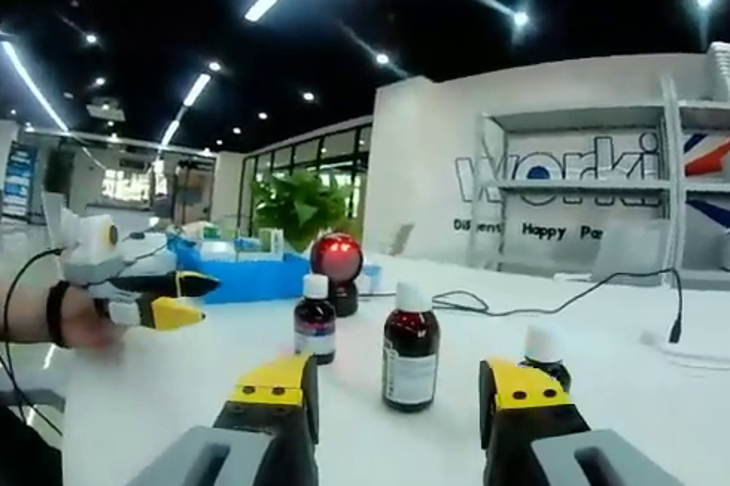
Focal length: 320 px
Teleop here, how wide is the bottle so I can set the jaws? approx. 4.5 cm
